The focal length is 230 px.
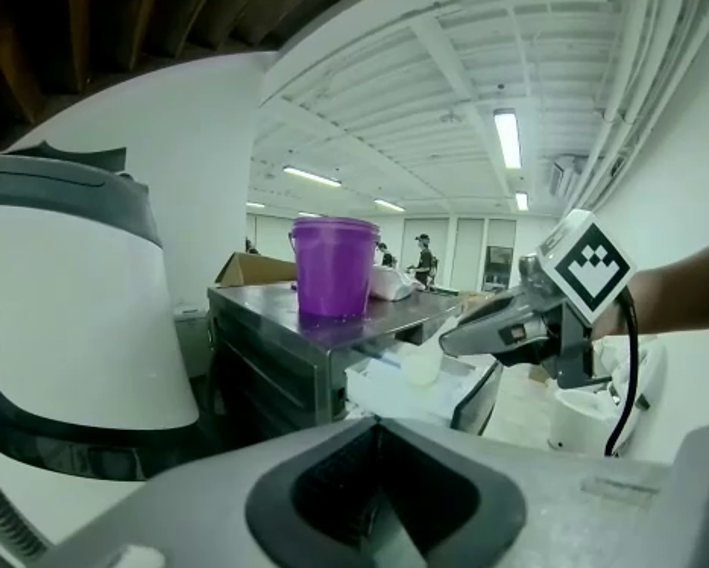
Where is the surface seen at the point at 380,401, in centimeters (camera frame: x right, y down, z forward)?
(3.1, 14.9, 26.6)

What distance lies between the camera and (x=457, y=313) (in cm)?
56.0

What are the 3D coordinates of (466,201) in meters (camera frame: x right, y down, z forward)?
(2.286, -1.752, 4.322)

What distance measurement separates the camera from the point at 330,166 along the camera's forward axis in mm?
3902

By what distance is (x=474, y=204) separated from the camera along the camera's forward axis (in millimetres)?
4278

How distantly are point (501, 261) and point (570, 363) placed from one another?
5.02m

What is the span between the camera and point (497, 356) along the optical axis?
21.4 centimetres

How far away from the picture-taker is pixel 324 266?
0.38m

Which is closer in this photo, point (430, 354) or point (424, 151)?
point (430, 354)

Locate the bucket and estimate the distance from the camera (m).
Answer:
[333,265], 0.381 m

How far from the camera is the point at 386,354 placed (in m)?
0.35

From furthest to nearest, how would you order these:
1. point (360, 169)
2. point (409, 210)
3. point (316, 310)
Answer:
1. point (409, 210)
2. point (360, 169)
3. point (316, 310)

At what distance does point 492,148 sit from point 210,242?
299.9 centimetres

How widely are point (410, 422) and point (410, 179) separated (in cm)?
452.2

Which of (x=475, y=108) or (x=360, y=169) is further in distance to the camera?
(x=360, y=169)

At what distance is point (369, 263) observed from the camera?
1.380 feet

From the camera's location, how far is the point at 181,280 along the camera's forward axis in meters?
1.29

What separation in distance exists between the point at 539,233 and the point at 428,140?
3.23 metres
